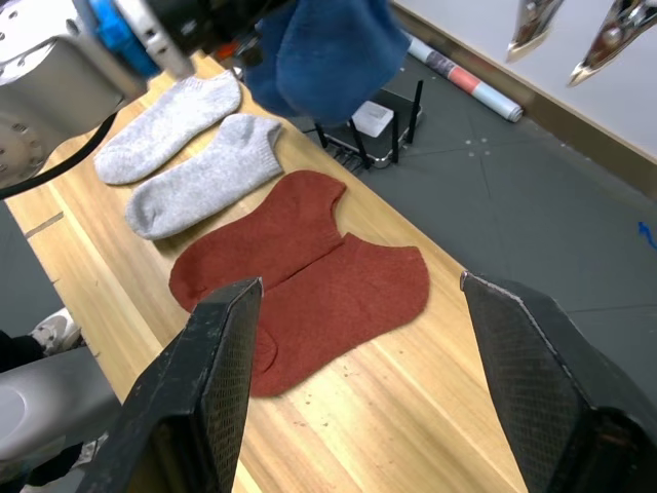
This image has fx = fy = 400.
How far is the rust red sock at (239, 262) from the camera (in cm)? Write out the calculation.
Real size ≈ 19.0 cm
Opposite edges: (182, 305), (344, 186)
Size in the image = sqrt((344 - 182)^2 + (305 - 186)^2) = 201 px
Depth = focal length * real size / size in the image = 400 * 19.0 / 201 = 37.8 cm
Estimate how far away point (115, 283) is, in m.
0.398
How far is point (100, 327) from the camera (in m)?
0.380
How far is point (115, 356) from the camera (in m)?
0.366
